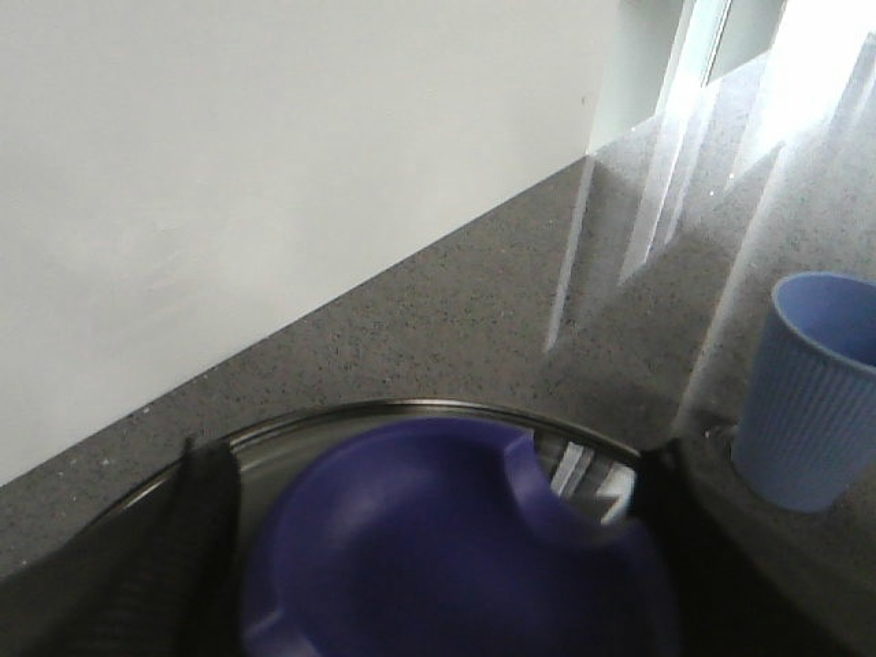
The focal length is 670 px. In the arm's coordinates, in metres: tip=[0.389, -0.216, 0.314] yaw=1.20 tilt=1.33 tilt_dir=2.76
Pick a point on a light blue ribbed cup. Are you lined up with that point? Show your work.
Light blue ribbed cup: at (804, 444)
Going straight down, the gripper lands at: (436, 493)
Gap right in the picture ≈ 0.196 m
Gap up in the picture ≈ 0.162 m
Picture right, in the arm's axes = (cos(yaw), sin(yaw)) = (cos(1.20), sin(1.20)) = (0.362, 0.932)
Picture up, in the arm's axes = (-sin(yaw), cos(yaw)) = (-0.932, 0.362)
Move = gap right * picture right + gap up * picture up = 0.196 * (0.362, 0.932) + 0.162 * (-0.932, 0.362) = (-0.080, 0.241) m
Target = tip + move = (0.389, -0.216) + (-0.080, 0.241) = (0.309, 0.025) m
Distance to move = sqrt((-0.080)^2 + 0.241^2) = 0.254 m
Lined up (within 0.02 m)? 0.254 >= 0.02, so no
